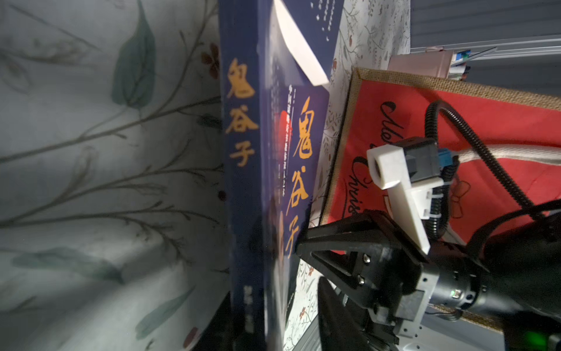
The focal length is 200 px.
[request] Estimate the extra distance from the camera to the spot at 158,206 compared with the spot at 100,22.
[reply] In this image, the spot at 158,206 is behind the spot at 100,22 by roughly 27 millimeters.
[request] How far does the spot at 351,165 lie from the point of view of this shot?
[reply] The camera depth at the spot at 351,165 is 268 millimeters.
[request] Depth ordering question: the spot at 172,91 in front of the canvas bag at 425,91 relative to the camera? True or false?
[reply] true
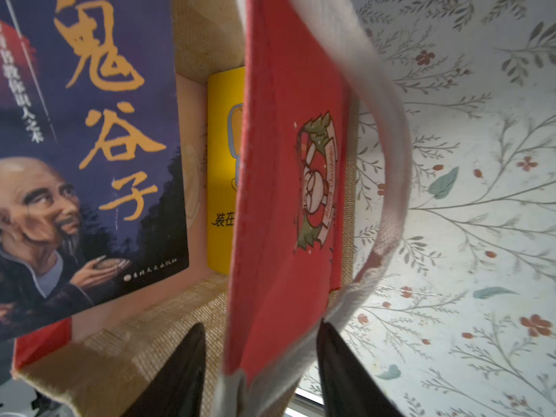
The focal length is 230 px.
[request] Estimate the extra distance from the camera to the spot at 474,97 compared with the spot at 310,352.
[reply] In this image, the spot at 474,97 is behind the spot at 310,352 by roughly 157 millimeters.
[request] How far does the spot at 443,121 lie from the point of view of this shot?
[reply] The camera depth at the spot at 443,121 is 245 millimeters.
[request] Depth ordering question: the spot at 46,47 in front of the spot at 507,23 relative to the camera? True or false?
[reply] true
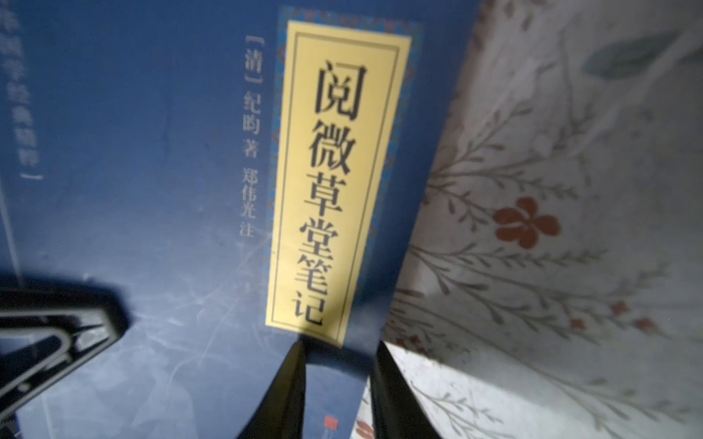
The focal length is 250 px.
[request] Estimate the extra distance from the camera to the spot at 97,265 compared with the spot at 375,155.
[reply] In this image, the spot at 97,265 is behind the spot at 375,155 by roughly 27 millimeters.
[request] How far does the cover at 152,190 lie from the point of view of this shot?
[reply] The camera depth at the cover at 152,190 is 78 millimeters.
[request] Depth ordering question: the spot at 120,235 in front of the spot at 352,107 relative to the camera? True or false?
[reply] false
